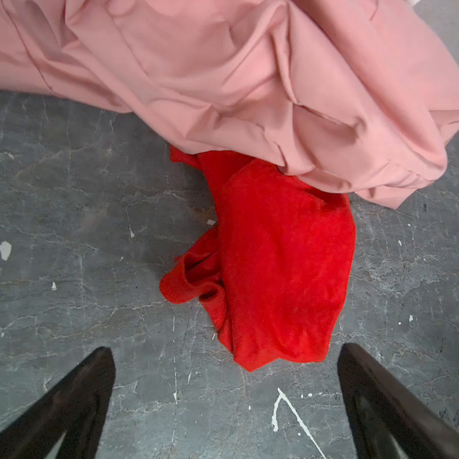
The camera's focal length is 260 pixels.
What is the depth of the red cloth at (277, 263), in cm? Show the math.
True span ≈ 10.7 cm
Edge pixels: (182, 256), (349, 270)
Span in the image = √((349 - 182)² + (270 - 256)²) = 168 px
Depth = focal length · true span / span in the image = 260 · 10.7 / 168 = 16.6 cm
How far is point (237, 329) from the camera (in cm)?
16.1
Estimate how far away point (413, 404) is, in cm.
6.4
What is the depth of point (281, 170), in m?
0.17
